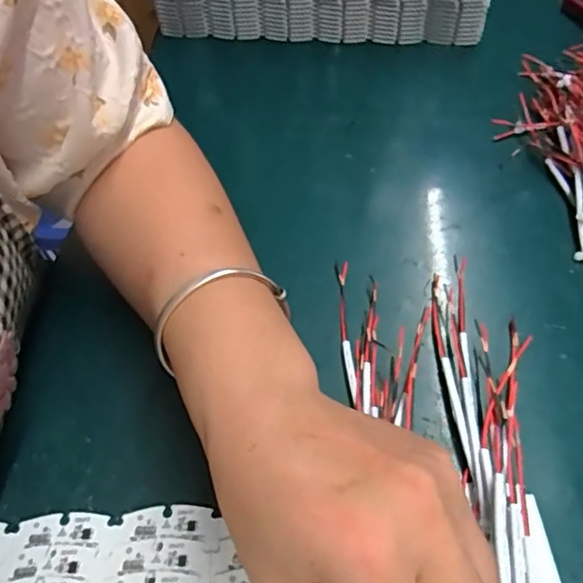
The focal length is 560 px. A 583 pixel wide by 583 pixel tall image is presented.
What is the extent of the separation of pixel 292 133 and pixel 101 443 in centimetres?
28.3

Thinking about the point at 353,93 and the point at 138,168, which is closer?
the point at 138,168

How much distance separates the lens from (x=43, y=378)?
1.063ft

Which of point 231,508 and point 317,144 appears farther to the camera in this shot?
point 317,144

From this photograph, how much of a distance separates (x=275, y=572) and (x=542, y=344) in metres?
0.206

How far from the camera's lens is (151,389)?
1.011ft

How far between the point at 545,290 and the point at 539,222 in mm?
56

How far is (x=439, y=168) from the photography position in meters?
0.409

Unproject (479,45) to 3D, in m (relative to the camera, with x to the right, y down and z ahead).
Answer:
(0.171, -0.222, 0.500)

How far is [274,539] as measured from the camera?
177mm

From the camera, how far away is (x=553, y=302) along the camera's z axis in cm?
32.9

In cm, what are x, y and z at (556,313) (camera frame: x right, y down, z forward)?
(15.5, 1.3, 32.3)

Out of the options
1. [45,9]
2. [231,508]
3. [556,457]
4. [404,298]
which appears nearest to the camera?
[231,508]

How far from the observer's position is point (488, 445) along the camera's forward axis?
0.260 m

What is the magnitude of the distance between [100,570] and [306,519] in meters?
0.138

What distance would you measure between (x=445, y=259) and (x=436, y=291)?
1.10 inches

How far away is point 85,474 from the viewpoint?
0.286 m

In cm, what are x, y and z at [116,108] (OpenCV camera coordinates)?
(-8.8, -9.2, 28.1)

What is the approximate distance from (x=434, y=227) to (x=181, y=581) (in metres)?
0.258

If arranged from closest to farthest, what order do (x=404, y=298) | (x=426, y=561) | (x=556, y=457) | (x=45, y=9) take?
(x=426, y=561)
(x=45, y=9)
(x=556, y=457)
(x=404, y=298)

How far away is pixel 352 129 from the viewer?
439 mm

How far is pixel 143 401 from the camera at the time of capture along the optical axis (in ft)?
1.001

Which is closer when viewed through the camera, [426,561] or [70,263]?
[426,561]
